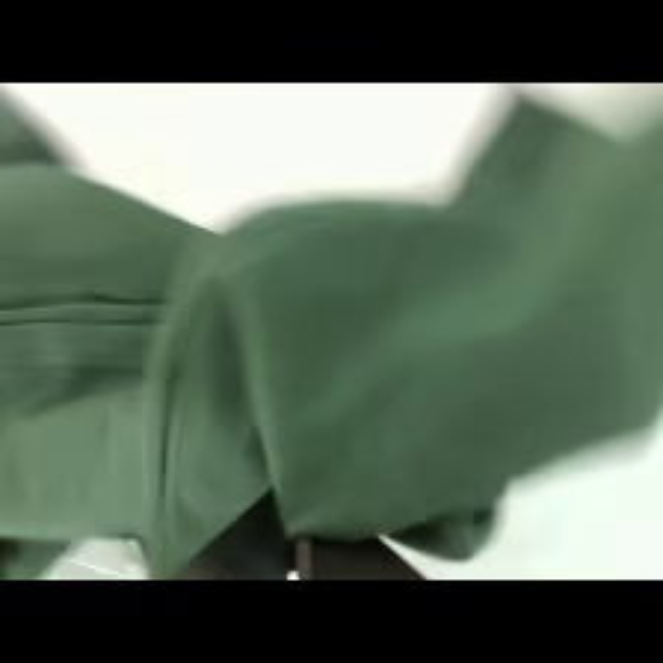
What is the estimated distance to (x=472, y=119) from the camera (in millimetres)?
202

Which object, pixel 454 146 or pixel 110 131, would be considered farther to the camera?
pixel 110 131

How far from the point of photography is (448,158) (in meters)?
0.21

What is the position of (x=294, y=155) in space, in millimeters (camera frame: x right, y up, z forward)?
(2, 76, 240)

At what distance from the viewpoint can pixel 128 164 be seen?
28.9 centimetres

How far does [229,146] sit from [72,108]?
0.09 metres

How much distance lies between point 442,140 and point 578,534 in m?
0.13

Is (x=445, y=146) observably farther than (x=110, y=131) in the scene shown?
No

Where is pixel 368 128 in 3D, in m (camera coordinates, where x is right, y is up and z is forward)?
(0.026, 0.079, 0.222)

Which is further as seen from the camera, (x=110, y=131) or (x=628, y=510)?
(x=110, y=131)

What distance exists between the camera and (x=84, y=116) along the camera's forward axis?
0.969 feet

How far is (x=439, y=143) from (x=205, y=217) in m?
0.10

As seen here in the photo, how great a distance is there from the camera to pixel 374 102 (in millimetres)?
218

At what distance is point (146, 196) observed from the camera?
289mm

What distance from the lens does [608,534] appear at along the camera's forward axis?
213 mm

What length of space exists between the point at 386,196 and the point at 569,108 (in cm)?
6.0

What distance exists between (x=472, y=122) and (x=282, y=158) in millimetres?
70

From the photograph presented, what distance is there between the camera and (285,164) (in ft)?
0.80

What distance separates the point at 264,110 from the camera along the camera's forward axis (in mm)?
241

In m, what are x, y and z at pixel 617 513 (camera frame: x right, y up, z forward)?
(0.102, -0.045, 0.210)

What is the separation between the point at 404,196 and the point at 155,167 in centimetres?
11.4
